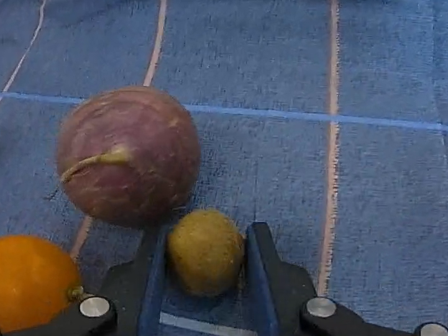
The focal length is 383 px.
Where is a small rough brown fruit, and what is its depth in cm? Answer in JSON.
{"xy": [204, 261], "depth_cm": 10.7}
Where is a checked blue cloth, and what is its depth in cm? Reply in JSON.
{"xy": [259, 29], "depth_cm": 18.4}
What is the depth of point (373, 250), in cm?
11.8
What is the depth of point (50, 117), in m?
0.185
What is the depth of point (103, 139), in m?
0.108
